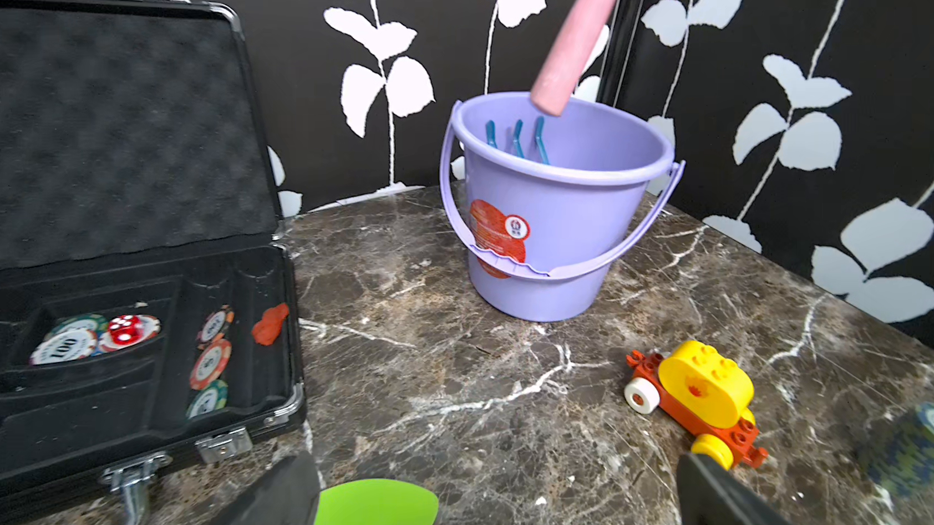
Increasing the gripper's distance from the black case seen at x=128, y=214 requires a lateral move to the right.
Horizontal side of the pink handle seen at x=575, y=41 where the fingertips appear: left
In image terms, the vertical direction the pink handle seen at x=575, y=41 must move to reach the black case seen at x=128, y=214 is down.
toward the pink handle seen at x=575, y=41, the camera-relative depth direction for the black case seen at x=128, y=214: closer
